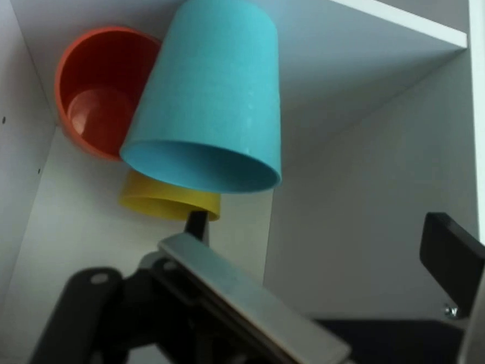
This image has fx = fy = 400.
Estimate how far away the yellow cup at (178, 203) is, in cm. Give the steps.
Actual size: about 7.2 cm
Endpoints: (123, 188), (219, 214)
Size in the image = sqrt((219 - 123)^2 + (214 - 188)^2) = 99 px
Depth = focal length * actual size / size in the image = 400 * 7.2 / 99 = 29.1 cm
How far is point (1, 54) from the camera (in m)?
0.232
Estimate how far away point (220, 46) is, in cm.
18.5
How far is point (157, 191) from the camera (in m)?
0.272
